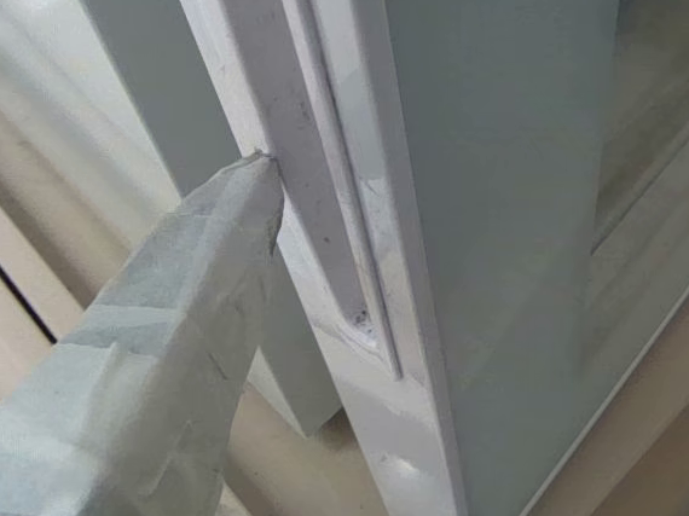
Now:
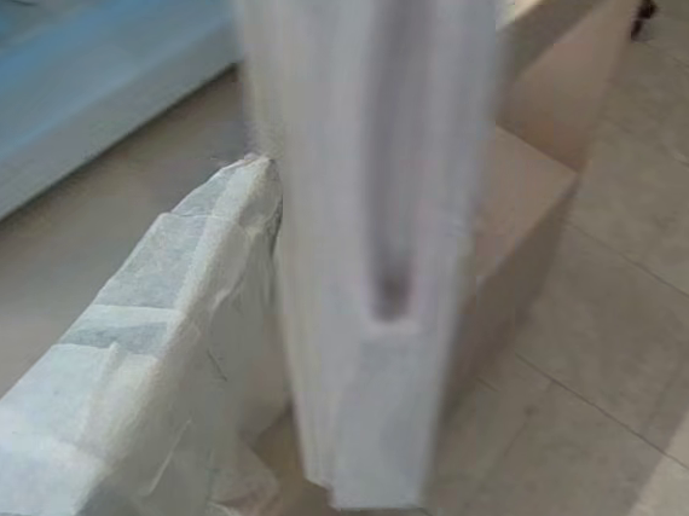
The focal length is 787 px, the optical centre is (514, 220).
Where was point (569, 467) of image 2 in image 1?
out of view
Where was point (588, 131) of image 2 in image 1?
out of view
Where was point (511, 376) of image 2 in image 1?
out of view
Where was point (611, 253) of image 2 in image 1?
out of view
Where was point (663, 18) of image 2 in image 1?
out of view
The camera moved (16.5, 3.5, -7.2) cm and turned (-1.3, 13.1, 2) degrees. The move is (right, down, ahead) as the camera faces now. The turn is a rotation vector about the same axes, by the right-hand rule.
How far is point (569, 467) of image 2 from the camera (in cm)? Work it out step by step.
Match in image 1: out of view, so can't triangulate
Depth ≈ 134.5 cm
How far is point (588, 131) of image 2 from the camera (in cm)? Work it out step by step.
Match in image 1: out of view, so can't triangulate
Depth ≈ 112.0 cm
